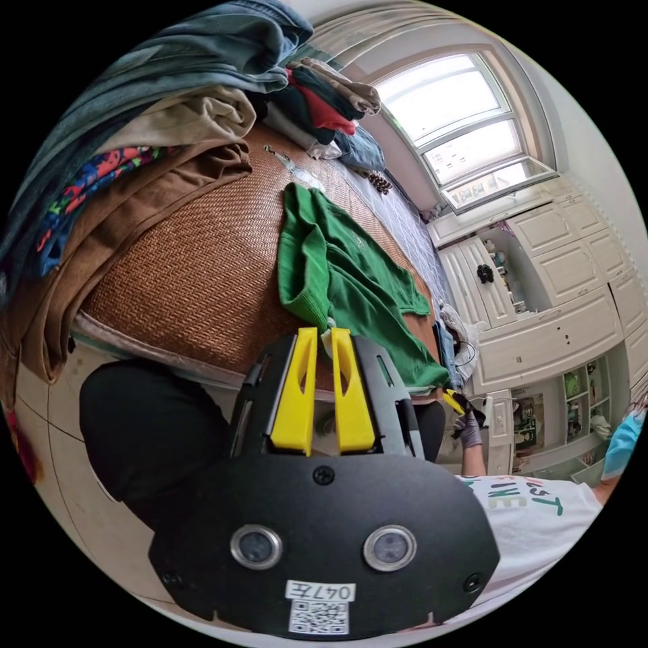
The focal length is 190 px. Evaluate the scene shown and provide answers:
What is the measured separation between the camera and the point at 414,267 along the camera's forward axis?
154.1cm

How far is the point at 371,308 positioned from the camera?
557 millimetres

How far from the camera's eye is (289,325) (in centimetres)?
36.1

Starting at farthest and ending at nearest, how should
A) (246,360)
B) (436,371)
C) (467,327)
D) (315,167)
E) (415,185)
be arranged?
(415,185) > (467,327) > (436,371) > (315,167) > (246,360)

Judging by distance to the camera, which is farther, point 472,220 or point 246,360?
point 472,220

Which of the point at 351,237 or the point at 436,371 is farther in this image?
the point at 436,371

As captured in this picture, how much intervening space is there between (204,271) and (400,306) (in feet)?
2.772

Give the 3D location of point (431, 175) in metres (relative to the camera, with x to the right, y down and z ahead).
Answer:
(2.095, -3.033, 2.646)

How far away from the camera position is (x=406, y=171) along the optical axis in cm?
255.4

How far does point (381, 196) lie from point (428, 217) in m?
2.557

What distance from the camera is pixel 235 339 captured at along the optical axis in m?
0.286

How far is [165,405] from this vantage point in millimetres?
196

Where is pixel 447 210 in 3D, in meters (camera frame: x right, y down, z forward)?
(2.492, -2.417, 2.964)

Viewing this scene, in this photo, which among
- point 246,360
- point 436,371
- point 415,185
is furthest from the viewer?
point 415,185

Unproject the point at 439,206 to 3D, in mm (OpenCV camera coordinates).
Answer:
(2402, -2580, 3065)

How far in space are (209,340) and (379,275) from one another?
68.5 centimetres

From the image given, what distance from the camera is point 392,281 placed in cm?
89.1

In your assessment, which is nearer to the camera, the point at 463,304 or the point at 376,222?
the point at 376,222

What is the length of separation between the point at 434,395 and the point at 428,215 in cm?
388.3

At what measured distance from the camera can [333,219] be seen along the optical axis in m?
0.578

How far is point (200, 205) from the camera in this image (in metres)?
0.263

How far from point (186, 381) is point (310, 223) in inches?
17.22

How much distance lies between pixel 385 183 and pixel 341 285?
1709 millimetres
